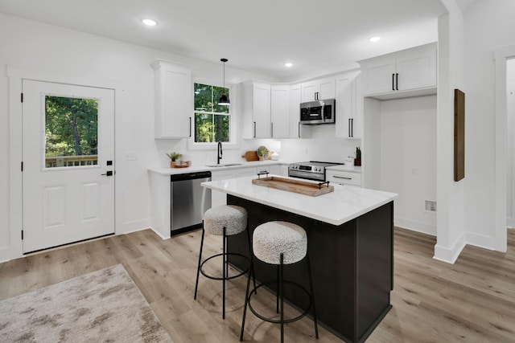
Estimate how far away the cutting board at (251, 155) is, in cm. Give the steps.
Edge pixels: (242, 156), (258, 155)
True size ≈ 32.4 cm
Size in the image = sqrt((258 - 242)^2 + (156 - 155)^2) = 16 px
Focal length ≈ 270 px
Depth = focal length * true size / size in the image = 270 * 32.4 / 16 = 546.8 cm
